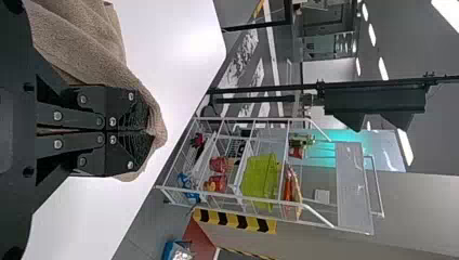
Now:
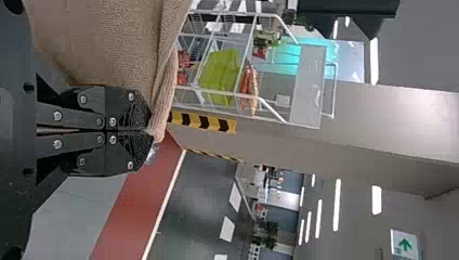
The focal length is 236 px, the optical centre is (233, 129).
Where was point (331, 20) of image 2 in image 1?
[359, 116]
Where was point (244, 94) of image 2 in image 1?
[288, 202]
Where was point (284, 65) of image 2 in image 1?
[320, 159]
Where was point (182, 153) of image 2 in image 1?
[216, 251]
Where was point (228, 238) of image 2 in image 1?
out of view
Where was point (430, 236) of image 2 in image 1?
out of view
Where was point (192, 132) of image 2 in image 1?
[228, 231]
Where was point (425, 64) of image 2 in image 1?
out of view
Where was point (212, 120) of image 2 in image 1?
[251, 221]
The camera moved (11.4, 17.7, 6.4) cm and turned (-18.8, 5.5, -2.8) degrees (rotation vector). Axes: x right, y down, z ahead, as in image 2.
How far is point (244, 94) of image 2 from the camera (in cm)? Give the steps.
Same point in image 1: (288, 202)
Lens distortion: small
Corrected for the turn = (288, 202) rotated by (18.8, -5.5, 2.8) degrees = (261, 124)
Parallax in y = 124 - 94 = 30 px
Pixels from centre = 124 - 129 = -5 px
Depth = (focal length * move down - pixels from centre * move ahead) / parallax = (236 * 17.7 - (-5) * 6.4) / 30 = (4177.2 - (-32)) / 30 = 4209.2 / 30 = 140.3 cm
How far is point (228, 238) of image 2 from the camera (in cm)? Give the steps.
Same point in image 1: out of view, so can't triangulate
Depth by eye ~ 707.1 cm
